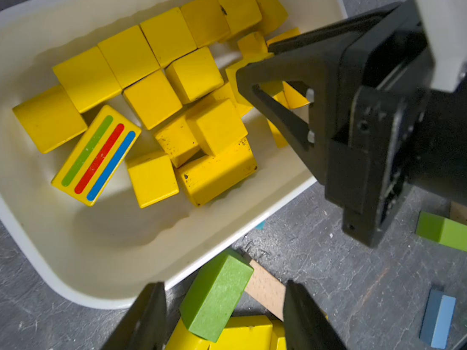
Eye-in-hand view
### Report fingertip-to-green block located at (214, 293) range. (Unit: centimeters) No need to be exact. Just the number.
14

